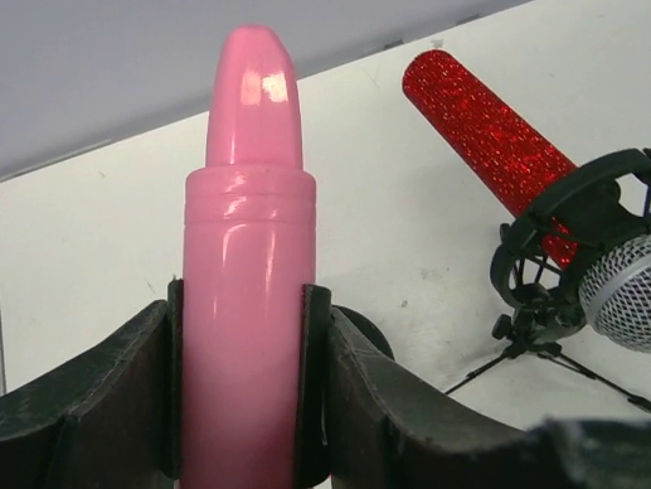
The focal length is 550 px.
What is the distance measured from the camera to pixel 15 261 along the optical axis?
0.62 m

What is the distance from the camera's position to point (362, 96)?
613 mm

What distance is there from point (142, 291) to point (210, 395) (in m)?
0.51

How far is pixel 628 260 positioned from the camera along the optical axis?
235mm

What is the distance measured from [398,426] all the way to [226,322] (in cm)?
5.4

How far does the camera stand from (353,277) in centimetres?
55.9

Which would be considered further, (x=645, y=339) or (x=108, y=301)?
(x=108, y=301)

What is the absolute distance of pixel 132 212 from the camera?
0.62m

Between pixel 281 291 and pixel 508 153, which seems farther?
pixel 508 153

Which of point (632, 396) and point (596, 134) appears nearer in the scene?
point (632, 396)

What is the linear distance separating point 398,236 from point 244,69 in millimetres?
449

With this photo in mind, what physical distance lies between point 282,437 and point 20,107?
1.904ft

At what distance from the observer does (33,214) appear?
638 millimetres

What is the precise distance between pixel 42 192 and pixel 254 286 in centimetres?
63.3

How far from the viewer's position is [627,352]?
50.4 cm

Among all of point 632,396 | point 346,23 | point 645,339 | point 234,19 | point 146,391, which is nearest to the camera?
point 146,391

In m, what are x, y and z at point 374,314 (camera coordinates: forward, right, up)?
(0.545, 0.047, -0.069)

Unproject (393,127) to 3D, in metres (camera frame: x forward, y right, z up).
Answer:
(0.597, 0.071, 0.124)

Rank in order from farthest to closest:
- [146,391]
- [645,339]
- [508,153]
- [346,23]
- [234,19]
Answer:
[346,23], [234,19], [508,153], [645,339], [146,391]

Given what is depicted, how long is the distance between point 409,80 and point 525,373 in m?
0.29

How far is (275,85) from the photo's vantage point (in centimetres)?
12.6

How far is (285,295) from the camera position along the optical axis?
0.382 ft

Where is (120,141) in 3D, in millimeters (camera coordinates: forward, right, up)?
(646, -251, 126)
